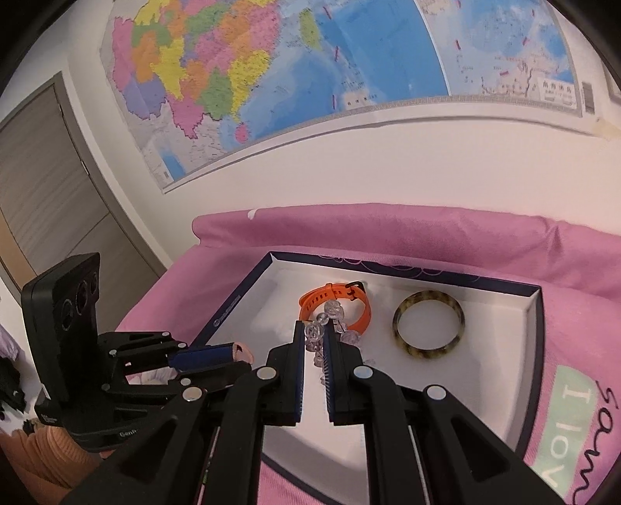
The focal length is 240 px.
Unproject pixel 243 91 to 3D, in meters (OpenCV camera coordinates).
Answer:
(-0.090, -0.232, 0.238)

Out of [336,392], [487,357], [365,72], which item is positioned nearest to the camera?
[336,392]

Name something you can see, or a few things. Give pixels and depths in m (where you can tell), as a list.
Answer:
- tortoiseshell bangle (428, 327)
- big map (311, 78): 0.190 m

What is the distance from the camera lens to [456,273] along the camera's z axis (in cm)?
16.5

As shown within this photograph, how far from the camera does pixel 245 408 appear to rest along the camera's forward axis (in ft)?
0.19

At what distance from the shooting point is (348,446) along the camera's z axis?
0.13 meters

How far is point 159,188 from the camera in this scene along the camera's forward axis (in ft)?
2.07

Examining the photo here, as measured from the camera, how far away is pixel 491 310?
0.505ft

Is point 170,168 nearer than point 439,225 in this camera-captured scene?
No

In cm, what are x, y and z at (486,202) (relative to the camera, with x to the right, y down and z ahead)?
(17.5, -6.6, 18.4)

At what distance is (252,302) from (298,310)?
0.07 m

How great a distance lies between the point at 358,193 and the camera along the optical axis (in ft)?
0.91

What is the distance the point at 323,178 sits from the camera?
0.944ft

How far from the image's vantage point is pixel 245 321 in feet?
0.86

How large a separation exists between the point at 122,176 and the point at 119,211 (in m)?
0.30

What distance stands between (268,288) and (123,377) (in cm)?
19.8

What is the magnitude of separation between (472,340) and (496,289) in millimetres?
45

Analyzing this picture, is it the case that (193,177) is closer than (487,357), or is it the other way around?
(487,357)
